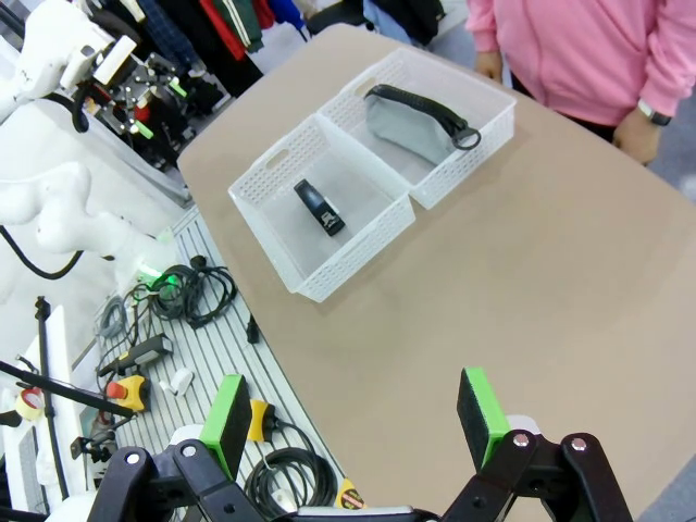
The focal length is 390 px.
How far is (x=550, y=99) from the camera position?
2.146 feet

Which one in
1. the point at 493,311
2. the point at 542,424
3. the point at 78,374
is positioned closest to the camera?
the point at 542,424

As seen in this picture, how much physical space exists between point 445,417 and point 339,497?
0.835ft

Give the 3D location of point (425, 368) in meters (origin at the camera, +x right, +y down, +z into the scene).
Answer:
(0.097, 0.124, 0.479)

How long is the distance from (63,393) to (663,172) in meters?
2.066

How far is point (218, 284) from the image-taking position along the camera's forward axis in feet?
2.986

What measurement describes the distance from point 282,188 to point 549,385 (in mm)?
566

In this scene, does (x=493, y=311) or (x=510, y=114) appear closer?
(x=493, y=311)

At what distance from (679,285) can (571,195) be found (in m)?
0.198

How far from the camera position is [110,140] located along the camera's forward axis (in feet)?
6.198

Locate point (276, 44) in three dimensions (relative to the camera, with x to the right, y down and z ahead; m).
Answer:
(-0.564, -1.773, 2.735)

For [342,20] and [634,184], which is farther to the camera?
[342,20]

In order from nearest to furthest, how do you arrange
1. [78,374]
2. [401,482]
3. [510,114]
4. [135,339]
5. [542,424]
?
[542,424], [401,482], [510,114], [135,339], [78,374]

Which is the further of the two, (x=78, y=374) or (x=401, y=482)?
(x=78, y=374)

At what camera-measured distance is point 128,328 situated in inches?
37.10

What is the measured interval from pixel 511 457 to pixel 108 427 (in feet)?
3.485

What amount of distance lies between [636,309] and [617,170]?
211mm

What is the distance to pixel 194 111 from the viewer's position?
10.718ft

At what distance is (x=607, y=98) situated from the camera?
533 mm

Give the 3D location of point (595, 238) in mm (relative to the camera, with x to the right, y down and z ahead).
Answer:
(323, -40, 447)

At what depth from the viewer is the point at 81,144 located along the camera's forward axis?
1533mm

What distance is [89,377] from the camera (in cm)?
106.7

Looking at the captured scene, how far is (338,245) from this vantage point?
2.034 ft
